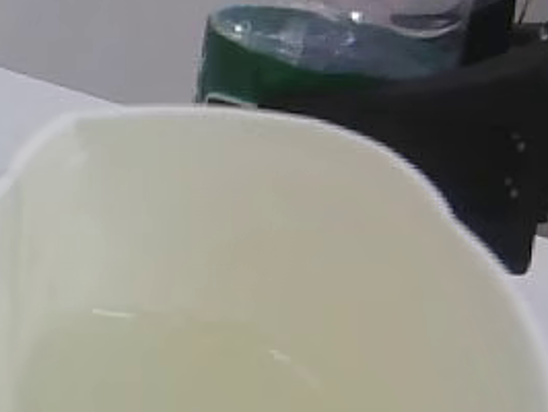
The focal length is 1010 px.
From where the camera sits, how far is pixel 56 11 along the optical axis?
864 millimetres

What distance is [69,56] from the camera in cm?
91.1

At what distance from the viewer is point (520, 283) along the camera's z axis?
1.637 ft

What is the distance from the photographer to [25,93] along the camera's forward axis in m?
0.579
